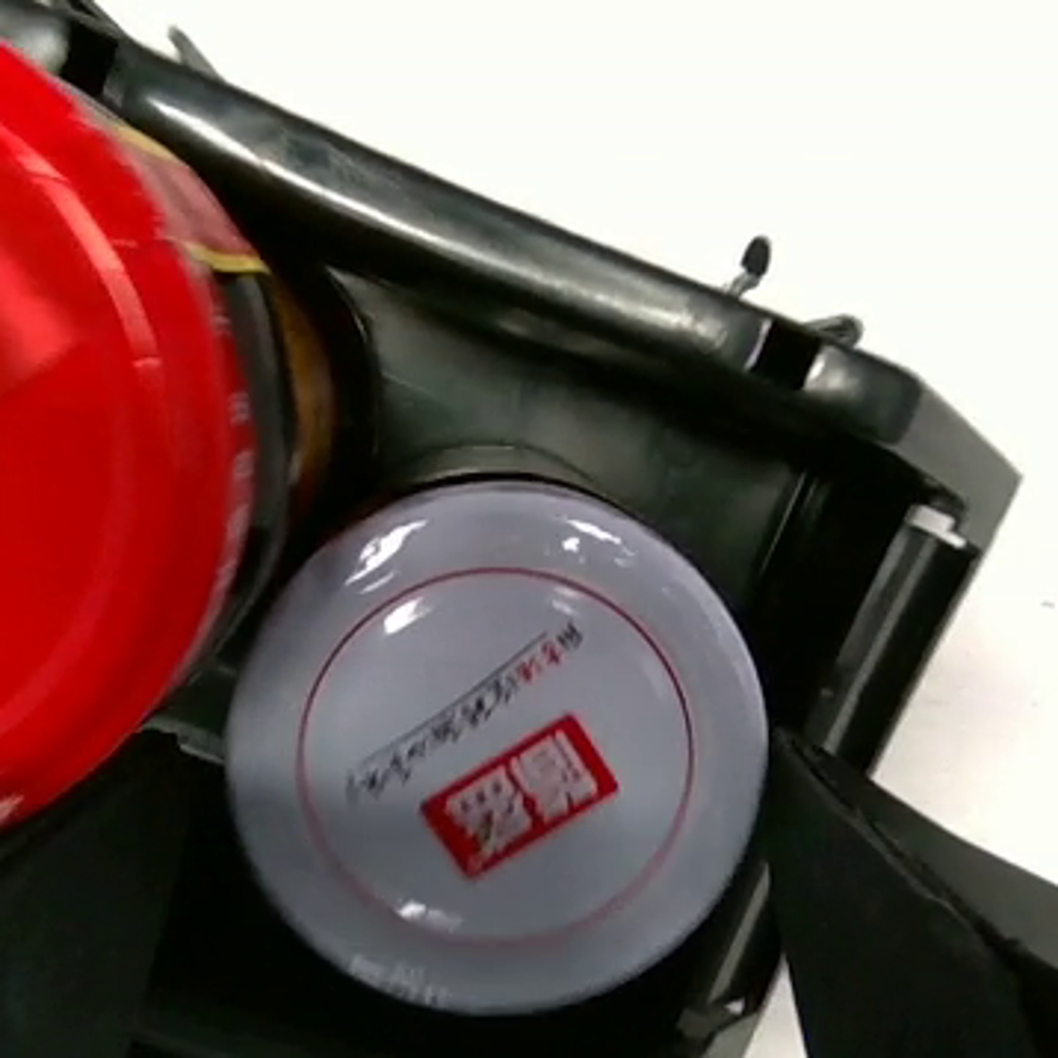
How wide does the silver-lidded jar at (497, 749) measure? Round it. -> 6 cm
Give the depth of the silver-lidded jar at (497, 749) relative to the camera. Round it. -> 13 cm
